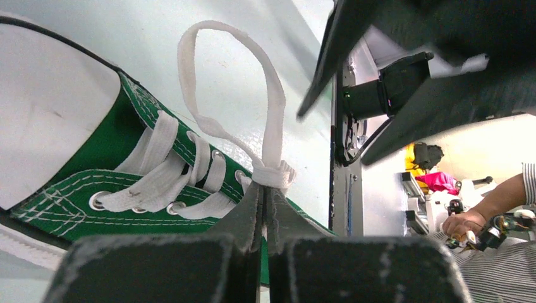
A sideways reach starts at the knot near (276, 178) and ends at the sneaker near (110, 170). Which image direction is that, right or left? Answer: Left
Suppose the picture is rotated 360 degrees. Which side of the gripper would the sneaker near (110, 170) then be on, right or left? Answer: Left
